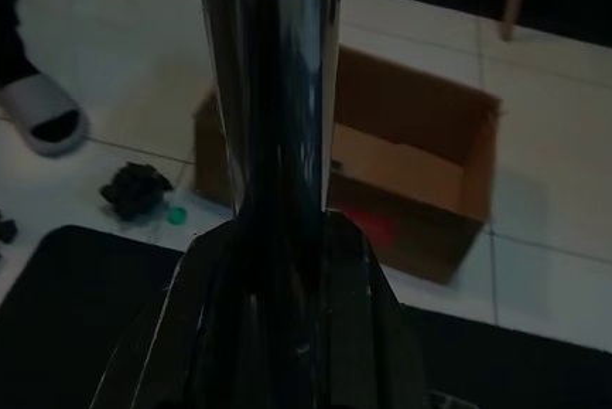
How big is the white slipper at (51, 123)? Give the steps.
True size ≈ 13.9 cm
Edge pixels: (22, 79), (70, 150)
Apparent size = √((70 - 22)² + (150 - 79)²) = 86 px
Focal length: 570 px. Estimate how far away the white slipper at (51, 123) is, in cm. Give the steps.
Distance = focal length · true size / apparent size = 570 · 13.9 / 86 = 92.1 cm
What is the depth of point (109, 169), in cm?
89.4
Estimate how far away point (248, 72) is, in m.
0.08
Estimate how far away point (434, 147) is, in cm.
101.5
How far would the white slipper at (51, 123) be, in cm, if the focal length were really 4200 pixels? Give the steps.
Distance = focal length · true size / apparent size = 4200 · 13.9 / 86 = 678.8 cm
